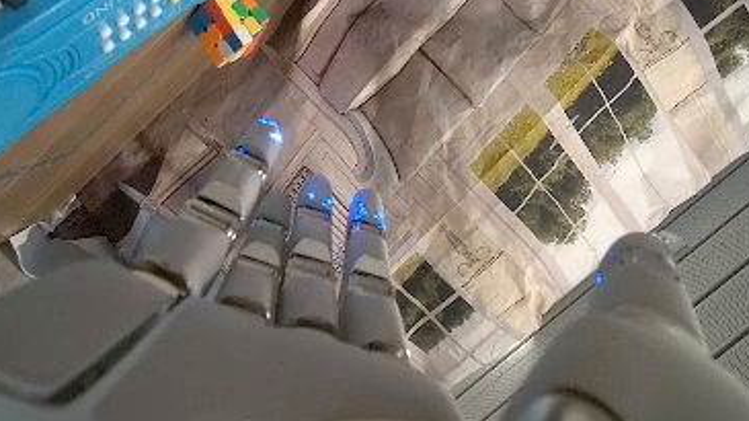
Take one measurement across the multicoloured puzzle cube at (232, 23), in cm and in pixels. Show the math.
Physical span ≈ 7.4 cm
Endpoints: (201, 44), (257, 7)
Span in the image = √((257 − 201)² + (44 − 7)²) = 67 px
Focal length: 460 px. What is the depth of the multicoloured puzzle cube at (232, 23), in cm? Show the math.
Distance from the camera = focal length × physical span / span in the image = 460 × 7.4 / 67 = 50.8 cm
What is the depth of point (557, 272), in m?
0.948
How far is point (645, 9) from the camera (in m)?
0.897
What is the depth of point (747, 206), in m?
1.779
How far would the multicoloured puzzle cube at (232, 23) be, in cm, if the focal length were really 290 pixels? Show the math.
Distance from the camera = focal length × physical span / span in the image = 290 × 7.4 / 67 = 32.0 cm
